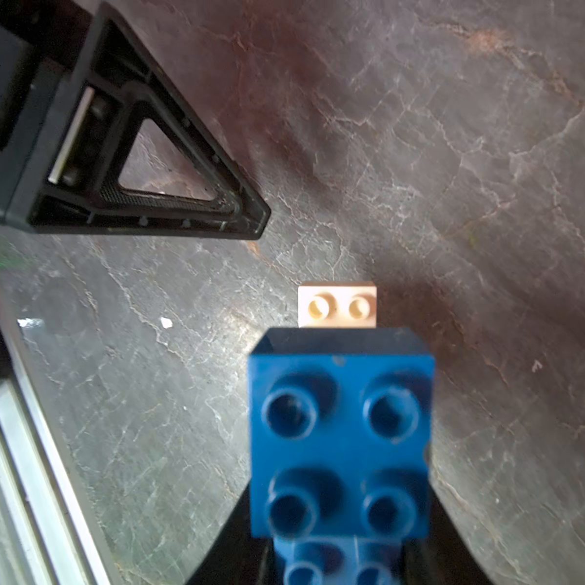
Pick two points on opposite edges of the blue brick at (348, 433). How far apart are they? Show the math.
Physical size ≈ 3.2 cm
Edges: (251, 432), (429, 435)
Apparent size = √((429 − 251)² + (435 − 432)²) = 178 px
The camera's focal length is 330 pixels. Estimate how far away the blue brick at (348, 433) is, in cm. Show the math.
Depth = focal length × physical size ÷ apparent size = 330 × 3.2 ÷ 178 = 5.9 cm
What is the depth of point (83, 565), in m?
0.223
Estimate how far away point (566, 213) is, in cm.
16.4
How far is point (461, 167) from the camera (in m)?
0.177
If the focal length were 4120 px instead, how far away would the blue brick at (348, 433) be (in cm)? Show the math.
Depth = focal length × physical size ÷ apparent size = 4120 × 3.2 ÷ 178 = 74.1 cm
